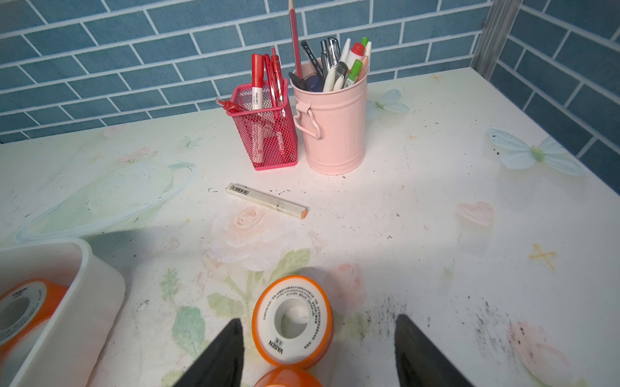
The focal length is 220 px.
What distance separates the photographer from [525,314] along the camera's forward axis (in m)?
0.194

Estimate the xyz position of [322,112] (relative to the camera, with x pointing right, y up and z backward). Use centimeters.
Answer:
(1.1, 9.5, -25.4)

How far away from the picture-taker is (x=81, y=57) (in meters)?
0.444

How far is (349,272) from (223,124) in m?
0.391

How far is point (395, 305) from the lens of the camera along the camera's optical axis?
0.212m

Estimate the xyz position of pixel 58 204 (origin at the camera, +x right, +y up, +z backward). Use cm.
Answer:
(-44.7, -0.6, -38.1)

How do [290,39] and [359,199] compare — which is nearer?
[359,199]

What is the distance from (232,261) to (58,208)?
0.360 metres

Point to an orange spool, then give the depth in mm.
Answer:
(292, 322), 217 mm

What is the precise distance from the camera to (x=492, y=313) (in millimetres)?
198

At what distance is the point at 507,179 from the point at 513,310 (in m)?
0.162

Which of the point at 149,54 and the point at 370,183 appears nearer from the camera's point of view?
the point at 370,183

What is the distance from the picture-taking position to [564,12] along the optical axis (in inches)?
12.76

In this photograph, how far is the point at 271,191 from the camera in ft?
1.065

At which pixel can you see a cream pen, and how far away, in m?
(265, 201), 0.305 m

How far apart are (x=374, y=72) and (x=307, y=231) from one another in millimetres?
401

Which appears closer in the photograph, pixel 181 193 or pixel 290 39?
pixel 181 193

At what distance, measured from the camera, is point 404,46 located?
456 millimetres

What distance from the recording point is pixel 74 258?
24.4 centimetres
